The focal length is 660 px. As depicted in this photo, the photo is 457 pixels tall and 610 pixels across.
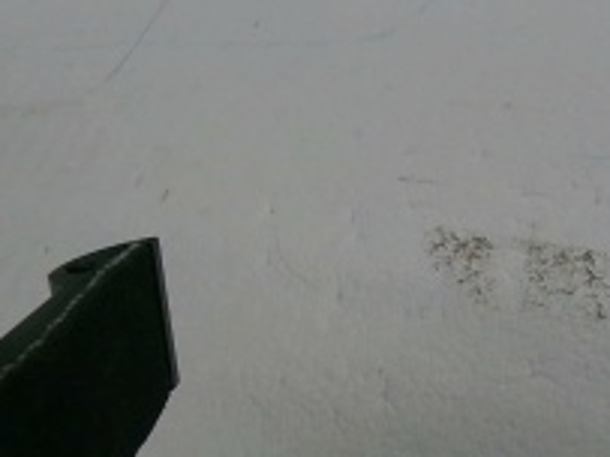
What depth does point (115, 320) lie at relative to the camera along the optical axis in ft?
0.283

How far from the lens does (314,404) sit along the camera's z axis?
17.2 cm

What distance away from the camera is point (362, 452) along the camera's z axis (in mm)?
160

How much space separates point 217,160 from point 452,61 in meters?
0.090

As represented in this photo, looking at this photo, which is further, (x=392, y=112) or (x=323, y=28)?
(x=323, y=28)

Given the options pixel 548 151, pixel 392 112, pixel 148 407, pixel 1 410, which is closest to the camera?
pixel 1 410

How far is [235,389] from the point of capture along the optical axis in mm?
183

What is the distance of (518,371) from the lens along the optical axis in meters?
0.157

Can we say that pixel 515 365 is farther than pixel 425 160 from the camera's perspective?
No

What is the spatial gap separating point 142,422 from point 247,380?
94 millimetres

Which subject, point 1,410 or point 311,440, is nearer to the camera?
point 1,410

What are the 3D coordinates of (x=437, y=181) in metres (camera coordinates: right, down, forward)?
(0.041, -0.014, 0.199)

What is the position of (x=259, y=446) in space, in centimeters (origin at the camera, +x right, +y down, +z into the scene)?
(-1.1, 5.6, 17.1)

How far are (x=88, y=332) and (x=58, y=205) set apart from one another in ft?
0.602

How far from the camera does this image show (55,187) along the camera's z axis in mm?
258

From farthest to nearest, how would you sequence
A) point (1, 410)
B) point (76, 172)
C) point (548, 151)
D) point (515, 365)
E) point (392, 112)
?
point (76, 172) → point (392, 112) → point (548, 151) → point (515, 365) → point (1, 410)

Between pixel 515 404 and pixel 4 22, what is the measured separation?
0.309m

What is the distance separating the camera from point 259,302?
0.197m

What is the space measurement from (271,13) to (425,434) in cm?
18.9

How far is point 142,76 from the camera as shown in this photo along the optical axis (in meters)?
0.282

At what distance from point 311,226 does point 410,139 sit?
0.144ft

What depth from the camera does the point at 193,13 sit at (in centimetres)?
29.6

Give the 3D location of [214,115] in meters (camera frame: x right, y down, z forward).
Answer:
(-0.032, -0.042, 0.252)
